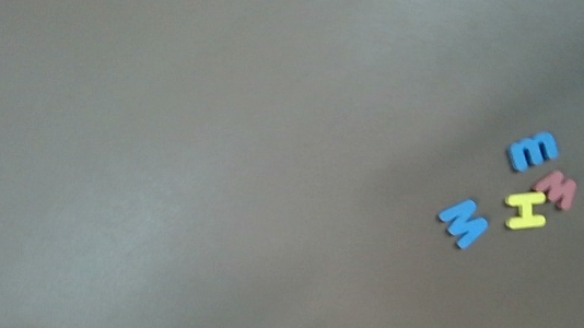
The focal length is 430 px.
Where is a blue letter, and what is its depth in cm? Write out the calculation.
Location: (469, 227)
Endpoints: (453, 206), (475, 239)
Apparent span = √((475 − 453)² + (239 − 206)²) = 40 px
Actual span ≈ 3.5 cm
Depth = focal length × actual span ÷ apparent span = 430 × 3.5 ÷ 40 = 37.6 cm
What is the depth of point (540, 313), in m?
0.390
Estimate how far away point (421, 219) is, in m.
0.373
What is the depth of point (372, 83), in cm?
35.2
